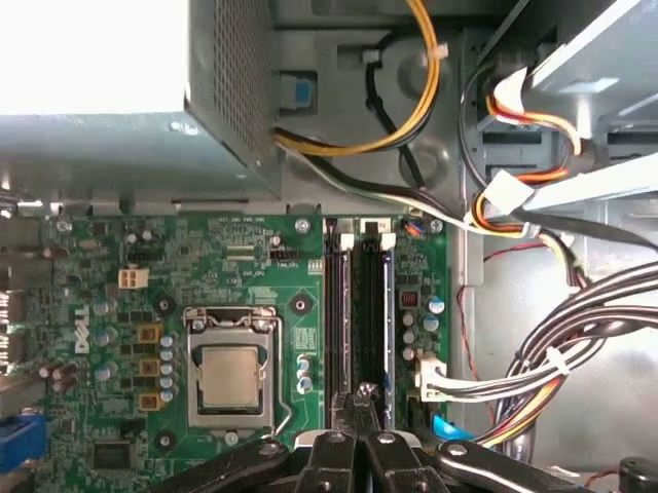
How far apart, point to point, are the spot at 421,334 and the processor socket at 233,377? -> 103 mm.
Kindly provide the distance between the spot at 116,287 and the spot at 353,19. -> 196 mm.
what is distance of the processor socket at 233,377 to the camera -> 217 mm.
What depth does the camera see the spot at 116,287 at? -> 218 mm.
In terms of depth, which comes first from the camera: the spot at 421,334 or the spot at 300,465? -> The spot at 300,465.
The spot at 353,19: how much farther than the spot at 534,226? -> 33 mm.
Depth of the spot at 282,153 from the viewer? -> 234 mm.
Is it more than 140 mm from the camera to the spot at 304,381? (Y/N) -> Y.
